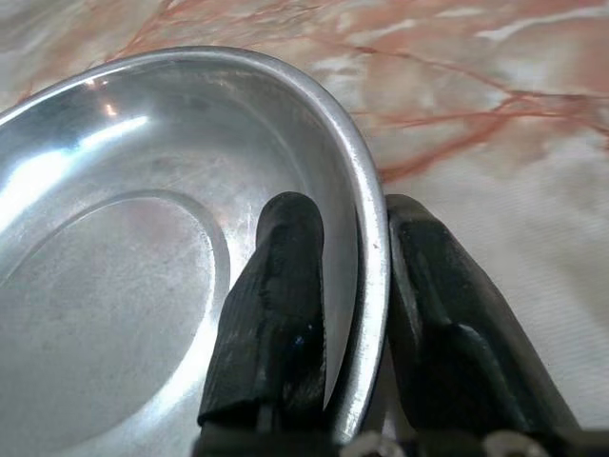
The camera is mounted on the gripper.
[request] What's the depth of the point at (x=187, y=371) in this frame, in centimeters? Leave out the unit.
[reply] 10.9
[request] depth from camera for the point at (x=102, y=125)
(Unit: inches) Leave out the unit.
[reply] 6.7
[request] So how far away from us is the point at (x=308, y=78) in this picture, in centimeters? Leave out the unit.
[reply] 12.2
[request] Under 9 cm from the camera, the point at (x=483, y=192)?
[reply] no
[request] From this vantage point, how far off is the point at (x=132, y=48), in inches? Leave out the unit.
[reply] 10.0
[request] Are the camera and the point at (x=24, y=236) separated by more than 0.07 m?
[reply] yes
